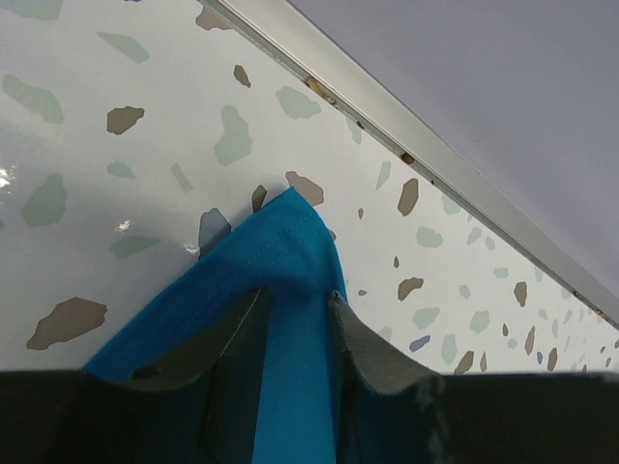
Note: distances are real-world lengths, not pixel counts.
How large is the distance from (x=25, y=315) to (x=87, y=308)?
0.02 m

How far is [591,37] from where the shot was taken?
13.5 centimetres

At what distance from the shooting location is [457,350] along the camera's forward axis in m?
0.23

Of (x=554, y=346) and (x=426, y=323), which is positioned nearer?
(x=426, y=323)

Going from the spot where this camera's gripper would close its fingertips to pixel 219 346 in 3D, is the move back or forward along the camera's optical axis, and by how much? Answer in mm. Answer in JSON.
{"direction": "back", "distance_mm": 60}

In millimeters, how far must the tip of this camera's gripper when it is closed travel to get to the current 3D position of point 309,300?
13

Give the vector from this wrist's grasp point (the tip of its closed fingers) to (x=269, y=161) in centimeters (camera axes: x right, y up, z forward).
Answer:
(-1.0, 5.4, 0.2)

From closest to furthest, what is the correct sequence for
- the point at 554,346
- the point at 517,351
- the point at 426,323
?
1. the point at 426,323
2. the point at 517,351
3. the point at 554,346

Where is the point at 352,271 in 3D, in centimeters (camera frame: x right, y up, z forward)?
(1.7, -1.7, 17.8)

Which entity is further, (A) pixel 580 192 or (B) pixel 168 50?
(A) pixel 580 192

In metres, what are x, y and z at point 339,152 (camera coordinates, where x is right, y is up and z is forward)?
(0.011, 0.037, 0.168)

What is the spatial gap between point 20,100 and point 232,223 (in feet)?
0.24

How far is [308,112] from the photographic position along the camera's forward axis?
15.8 centimetres

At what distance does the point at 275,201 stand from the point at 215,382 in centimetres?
9.3

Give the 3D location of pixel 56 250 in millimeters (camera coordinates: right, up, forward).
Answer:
(-80, -5, 115)

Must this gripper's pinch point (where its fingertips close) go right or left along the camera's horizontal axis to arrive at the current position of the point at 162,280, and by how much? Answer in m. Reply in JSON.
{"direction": "left", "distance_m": 0.046}

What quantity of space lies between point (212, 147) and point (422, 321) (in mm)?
142

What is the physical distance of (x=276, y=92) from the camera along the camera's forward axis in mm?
150

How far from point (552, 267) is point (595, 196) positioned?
73 mm

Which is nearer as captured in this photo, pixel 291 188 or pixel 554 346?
pixel 291 188

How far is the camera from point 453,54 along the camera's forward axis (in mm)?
166

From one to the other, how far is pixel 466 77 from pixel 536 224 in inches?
6.22

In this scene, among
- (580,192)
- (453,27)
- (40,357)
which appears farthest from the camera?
(580,192)

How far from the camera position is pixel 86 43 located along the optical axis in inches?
4.53

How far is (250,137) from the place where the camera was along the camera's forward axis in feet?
0.48

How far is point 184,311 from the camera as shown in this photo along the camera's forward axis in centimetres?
13.5

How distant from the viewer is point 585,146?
0.635ft
